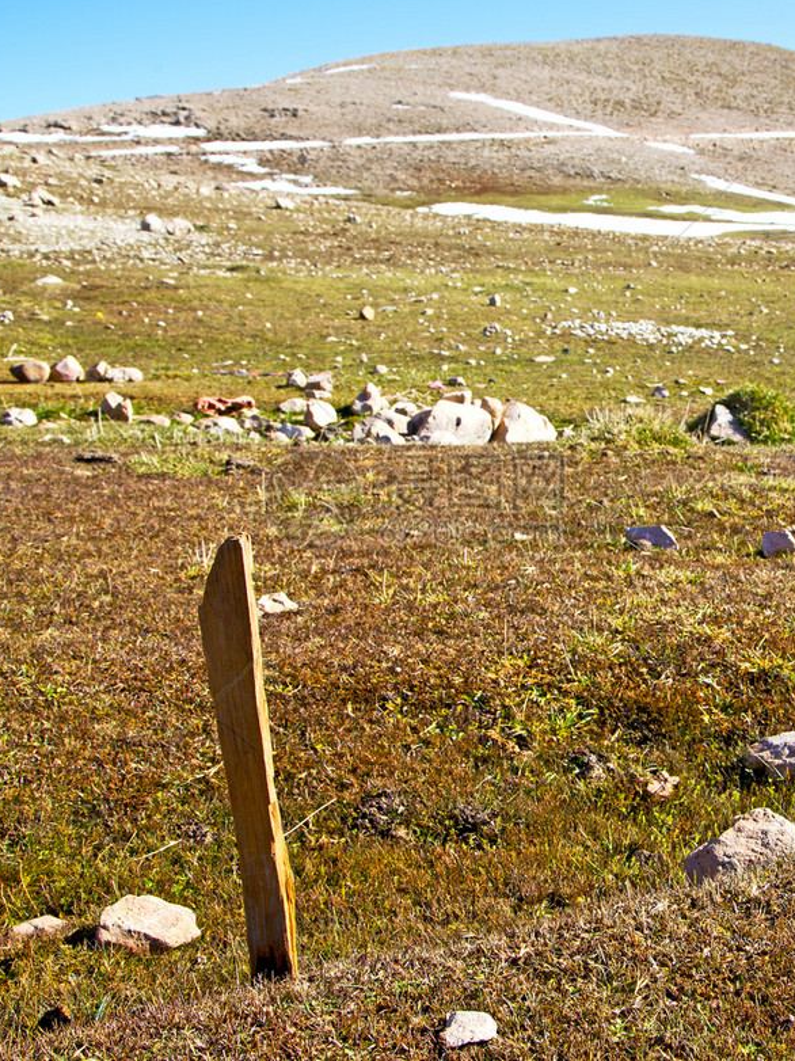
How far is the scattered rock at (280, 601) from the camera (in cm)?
606.6
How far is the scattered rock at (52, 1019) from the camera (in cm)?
297.3
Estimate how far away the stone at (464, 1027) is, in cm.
261.5
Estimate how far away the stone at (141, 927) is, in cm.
341.0
